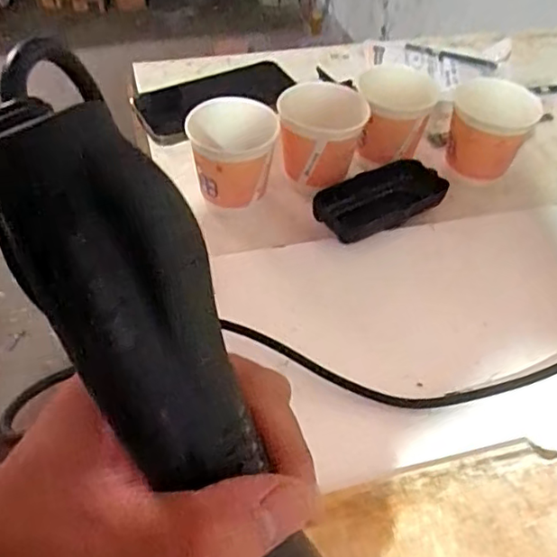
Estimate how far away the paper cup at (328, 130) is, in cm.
47.9
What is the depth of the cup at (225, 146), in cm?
46.1
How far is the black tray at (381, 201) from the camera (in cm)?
47.2
